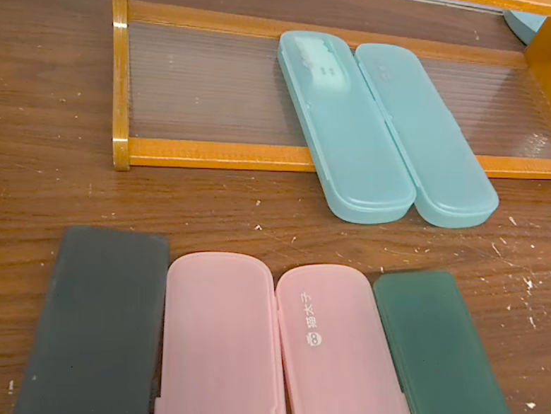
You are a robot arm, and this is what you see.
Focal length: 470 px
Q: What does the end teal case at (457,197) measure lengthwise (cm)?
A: 20 cm
